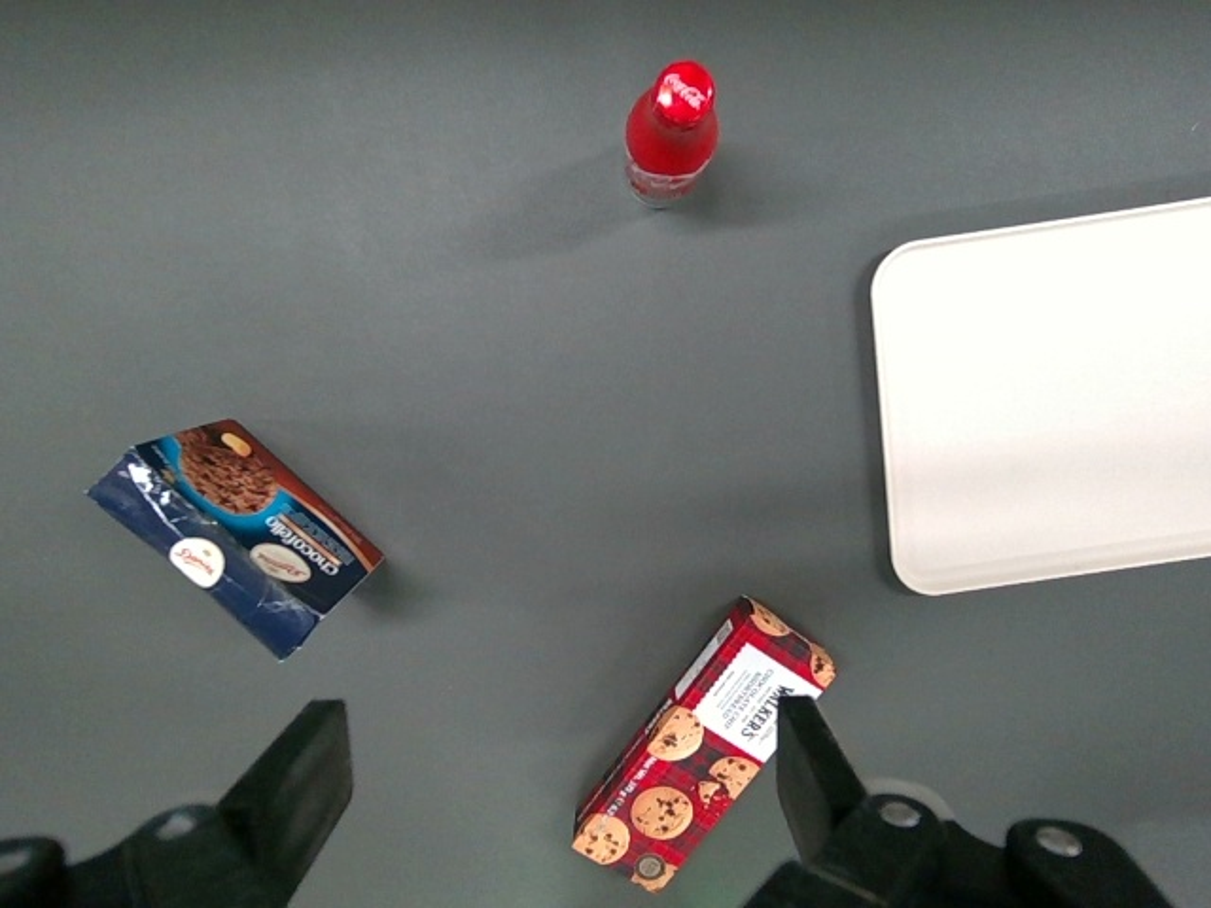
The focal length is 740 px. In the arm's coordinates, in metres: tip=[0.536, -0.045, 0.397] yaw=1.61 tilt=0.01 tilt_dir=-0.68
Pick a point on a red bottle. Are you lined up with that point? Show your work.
Red bottle: at (672, 135)
Going straight down, the gripper lands at: (594, 445)
Gap right in the picture ≈ 0.042 m
Gap up in the picture ≈ 0.174 m
Picture right, in the arm's axes = (cos(yaw), sin(yaw)) = (cos(1.61), sin(1.61)) = (-0.039, 0.999)
Picture up, in the arm's axes = (-sin(yaw), cos(yaw)) = (-0.999, -0.039)
Move = gap right * picture right + gap up * picture up = 0.042 * (-0.039, 0.999) + 0.174 * (-0.999, -0.039) = (-0.175, 0.035) m
New position = tip + move = (0.536, -0.045) + (-0.175, 0.035) = (0.361, -0.010) m
Distance to move = sqrt((-0.175)^2 + 0.035^2) = 0.178 m
Lined up (within 0.02 m)? 0.178 >= 0.02, so no
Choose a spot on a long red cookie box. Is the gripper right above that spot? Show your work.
Long red cookie box: at (706, 750)
Going straight down, the gripper lands at: (594, 445)
Gap right in the picture ≈ 0.080 m
Gap up in the picture ≈ -0.222 m
Picture right, in the arm's axes = (cos(yaw), sin(yaw)) = (cos(1.61), sin(1.61)) = (-0.039, 0.999)
Picture up, in the arm's axes = (-sin(yaw), cos(yaw)) = (-0.999, -0.039)
Move = gap right * picture right + gap up * picture up = 0.080 * (-0.039, 0.999) + (-0.222) * (-0.999, -0.039) = (0.219, 0.089) m
New position = tip + move = (0.536, -0.045) + (0.219, 0.089) = (0.755, 0.044) m
Distance to move = sqrt(0.219^2 + 0.089^2) = 0.236 m
Lined up (within 0.02 m)? 0.236 >= 0.02, so no
